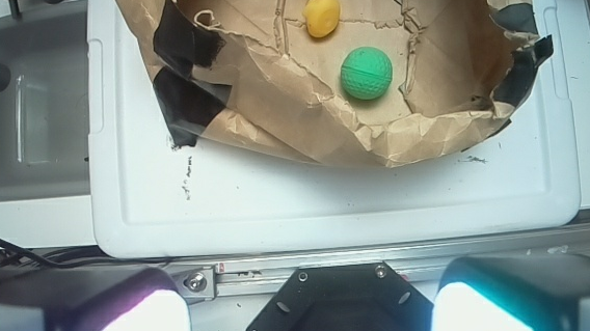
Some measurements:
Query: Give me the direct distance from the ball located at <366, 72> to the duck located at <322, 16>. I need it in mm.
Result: 61 millimeters.
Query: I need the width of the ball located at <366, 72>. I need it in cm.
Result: 3.9 centimeters.
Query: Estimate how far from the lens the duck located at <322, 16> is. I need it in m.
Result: 0.275 meters.
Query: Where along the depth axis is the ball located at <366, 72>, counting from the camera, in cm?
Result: 26.2 centimeters.
